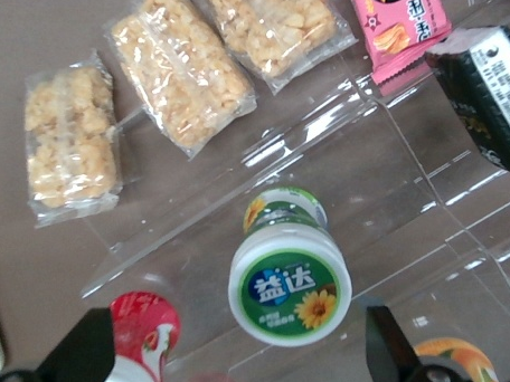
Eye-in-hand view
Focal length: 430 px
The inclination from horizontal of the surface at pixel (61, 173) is 18 deg.
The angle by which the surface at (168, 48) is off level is 20 deg.
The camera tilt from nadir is 17 deg.
